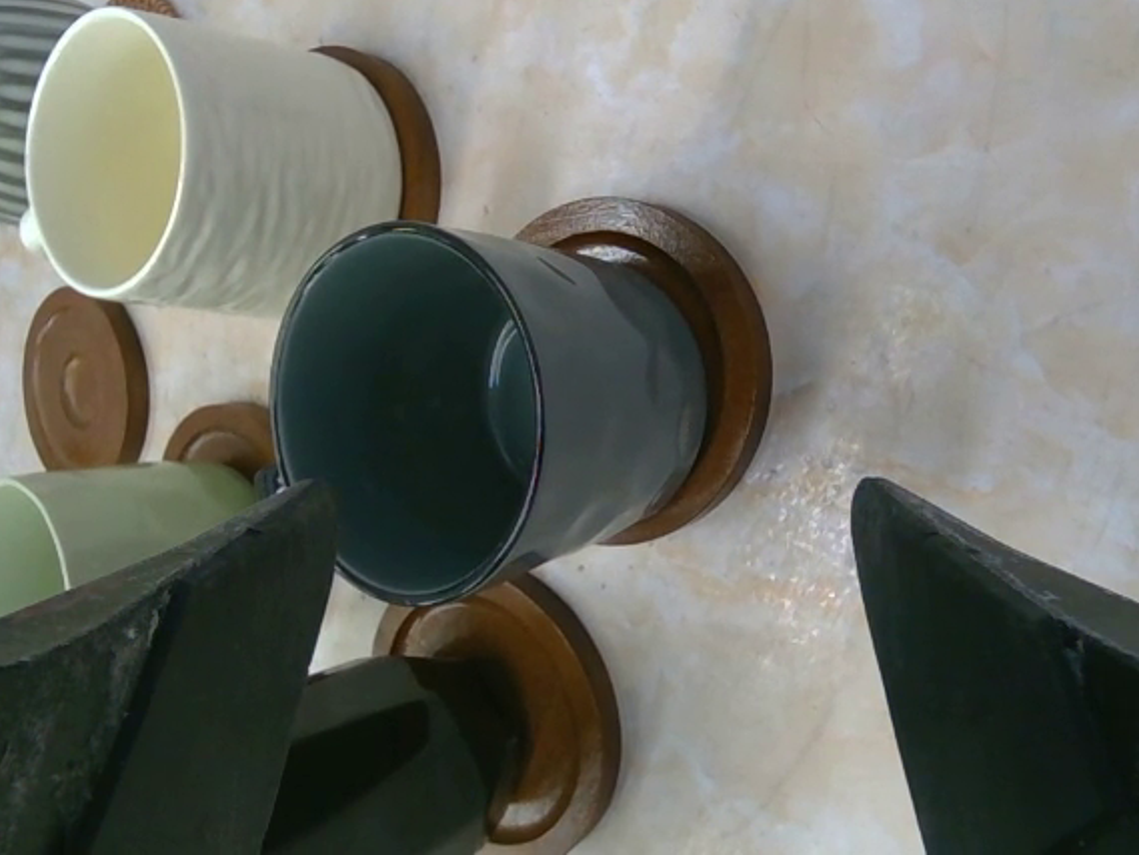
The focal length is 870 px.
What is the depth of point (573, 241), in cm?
27.7
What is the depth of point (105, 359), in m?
0.436
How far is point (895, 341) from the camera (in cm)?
23.5
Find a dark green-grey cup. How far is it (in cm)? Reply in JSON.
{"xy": [493, 403], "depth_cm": 28.4}
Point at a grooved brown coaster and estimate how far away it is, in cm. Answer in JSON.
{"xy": [87, 373], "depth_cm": 44.9}
